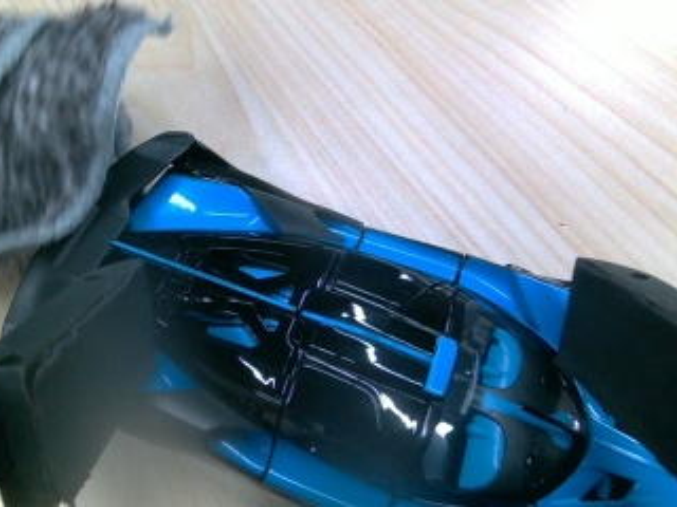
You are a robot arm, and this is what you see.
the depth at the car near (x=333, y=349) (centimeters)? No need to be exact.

Somewhere near 9 cm.

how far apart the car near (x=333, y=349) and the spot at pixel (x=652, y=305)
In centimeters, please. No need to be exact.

About 5 cm apart.

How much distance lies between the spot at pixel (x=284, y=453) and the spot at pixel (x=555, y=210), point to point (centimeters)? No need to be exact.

About 11 cm, straight-line.

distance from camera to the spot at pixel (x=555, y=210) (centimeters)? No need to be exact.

About 14 cm from the camera.

